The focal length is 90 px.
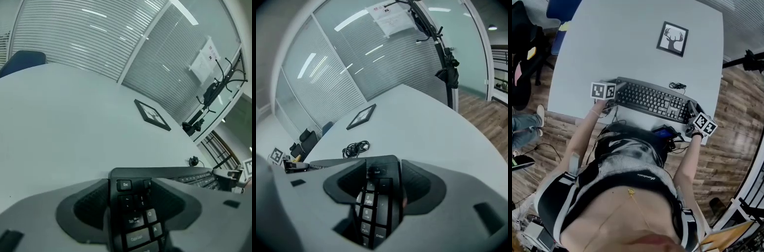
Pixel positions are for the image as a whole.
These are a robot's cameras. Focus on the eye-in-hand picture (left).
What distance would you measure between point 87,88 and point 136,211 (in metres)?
0.400

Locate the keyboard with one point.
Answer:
[139,233]

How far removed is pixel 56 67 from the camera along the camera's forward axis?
41.3cm

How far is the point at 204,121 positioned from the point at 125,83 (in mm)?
1709

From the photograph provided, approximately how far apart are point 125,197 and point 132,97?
0.516m

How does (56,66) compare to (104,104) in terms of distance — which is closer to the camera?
(104,104)

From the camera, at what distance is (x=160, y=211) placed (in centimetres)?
6.9

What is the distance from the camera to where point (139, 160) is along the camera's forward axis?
0.554 ft

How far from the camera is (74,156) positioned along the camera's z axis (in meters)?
0.116

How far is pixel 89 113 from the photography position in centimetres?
21.5

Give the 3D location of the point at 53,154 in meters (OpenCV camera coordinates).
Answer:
(-0.103, 0.038, 0.102)

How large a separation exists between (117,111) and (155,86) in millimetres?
692

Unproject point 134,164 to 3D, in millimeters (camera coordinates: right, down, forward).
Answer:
(15, 71, 157)

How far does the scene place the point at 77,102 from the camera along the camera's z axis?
227 millimetres

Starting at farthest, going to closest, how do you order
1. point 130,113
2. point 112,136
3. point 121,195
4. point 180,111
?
point 180,111
point 130,113
point 112,136
point 121,195

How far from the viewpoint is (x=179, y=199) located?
0.166 feet

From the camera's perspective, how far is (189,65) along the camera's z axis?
693 millimetres

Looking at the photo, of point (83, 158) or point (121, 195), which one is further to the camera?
point (83, 158)
